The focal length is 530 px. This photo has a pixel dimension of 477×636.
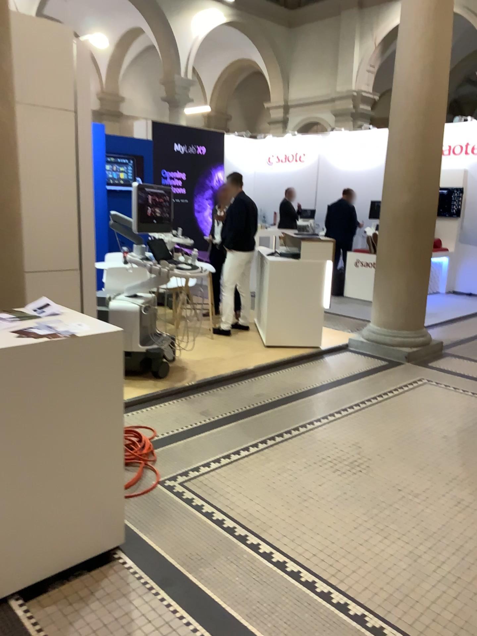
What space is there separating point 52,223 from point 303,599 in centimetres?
253

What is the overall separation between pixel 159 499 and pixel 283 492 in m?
0.65

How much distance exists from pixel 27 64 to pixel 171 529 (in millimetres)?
2687

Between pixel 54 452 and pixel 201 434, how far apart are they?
1.56m

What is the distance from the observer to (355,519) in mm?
2596

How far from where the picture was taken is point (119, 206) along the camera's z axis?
4059 millimetres

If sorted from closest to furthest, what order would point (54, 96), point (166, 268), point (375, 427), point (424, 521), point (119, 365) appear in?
point (119, 365), point (424, 521), point (54, 96), point (375, 427), point (166, 268)

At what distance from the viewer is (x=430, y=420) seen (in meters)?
3.83

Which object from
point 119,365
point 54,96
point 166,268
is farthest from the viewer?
point 166,268

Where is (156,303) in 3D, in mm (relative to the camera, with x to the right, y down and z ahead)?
(-728, -114, 4652)

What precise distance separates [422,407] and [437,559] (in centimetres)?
185

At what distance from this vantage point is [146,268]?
4438mm

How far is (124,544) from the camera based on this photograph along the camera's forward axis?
2.35 meters

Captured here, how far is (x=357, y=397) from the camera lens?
4.24 metres

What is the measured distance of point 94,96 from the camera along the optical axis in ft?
11.4

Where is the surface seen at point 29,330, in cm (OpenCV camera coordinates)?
(-81, 6, 206)

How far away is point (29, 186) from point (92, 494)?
1910mm

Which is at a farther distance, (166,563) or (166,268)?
(166,268)

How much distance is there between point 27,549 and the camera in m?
2.04

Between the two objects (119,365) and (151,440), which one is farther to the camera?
(151,440)

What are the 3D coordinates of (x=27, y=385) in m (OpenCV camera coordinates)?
(-0.77, 0.25, 1.91)

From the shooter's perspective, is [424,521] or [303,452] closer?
[424,521]

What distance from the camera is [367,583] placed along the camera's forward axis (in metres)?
2.16
